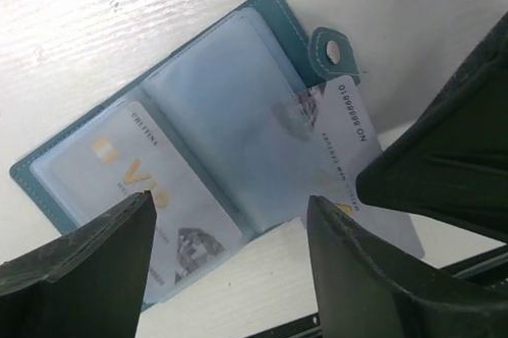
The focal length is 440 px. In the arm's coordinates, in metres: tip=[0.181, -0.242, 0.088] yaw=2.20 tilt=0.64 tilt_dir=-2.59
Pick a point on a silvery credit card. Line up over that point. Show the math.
Silvery credit card: pixel (117, 160)
Where the gripper would land: (229, 153)
Error right in the picture ~ -0.057 m
Error up in the picture ~ -0.007 m
Picture right, in the arm's axes = (cos(yaw), sin(yaw)) = (cos(2.20), sin(2.20)) = (-0.589, 0.808)
Picture up, in the arm's axes = (-sin(yaw), cos(yaw)) = (-0.808, -0.589)
Move = error right * picture right + error up * picture up = -0.057 * (-0.589, 0.808) + (-0.007) * (-0.808, -0.589) = (0.039, -0.042) m
Target = tip + move = (0.181, -0.242) + (0.039, -0.042) = (0.220, -0.284) m
Distance to move = sqrt(0.039**2 + (-0.042)**2) = 0.057 m
Lined up already (within 0.02 m)? 0.057 >= 0.02, so no
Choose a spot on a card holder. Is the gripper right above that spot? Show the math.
Card holder: pixel (211, 104)
Where the gripper would land: (229, 153)
Error right in the picture ~ -0.009 m
Error up in the picture ~ 0.024 m
Picture right, in the arm's axes = (cos(yaw), sin(yaw)) = (cos(2.20), sin(2.20)) = (-0.589, 0.808)
Picture up, in the arm's axes = (-sin(yaw), cos(yaw)) = (-0.808, -0.589)
Move = error right * picture right + error up * picture up = -0.009 * (-0.589, 0.808) + 0.024 * (-0.808, -0.589) = (-0.014, -0.021) m
Target = tip + move = (0.181, -0.242) + (-0.014, -0.021) = (0.167, -0.263) m
Distance to move = sqrt((-0.014)**2 + (-0.021)**2) = 0.025 m
Lined up (within 0.02 m)? 0.025 >= 0.02, so no
